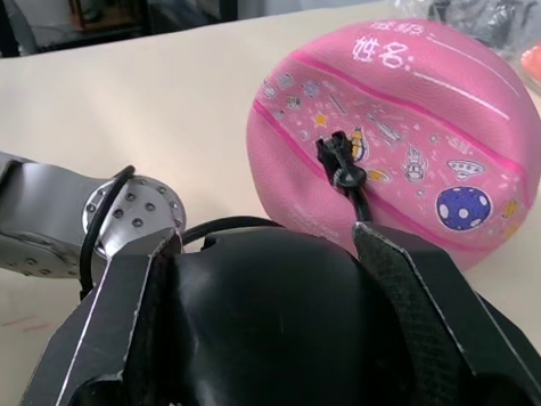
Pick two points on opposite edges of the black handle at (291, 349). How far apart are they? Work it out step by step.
True size ~ 3.7 cm
Edges: (176, 361), (402, 338)
Size in the image = sqrt((402 - 176)**2 + (361 - 338)**2) = 227 px
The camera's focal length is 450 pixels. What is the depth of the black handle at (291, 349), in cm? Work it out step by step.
Distance = focal length * true size / size in the image = 450 * 3.7 / 227 = 7.3 cm
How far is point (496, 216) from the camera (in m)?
0.228
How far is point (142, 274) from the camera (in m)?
0.072
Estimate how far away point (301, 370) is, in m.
0.066
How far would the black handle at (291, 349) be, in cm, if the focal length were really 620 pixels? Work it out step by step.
Distance = focal length * true size / size in the image = 620 * 3.7 / 227 = 10.1 cm
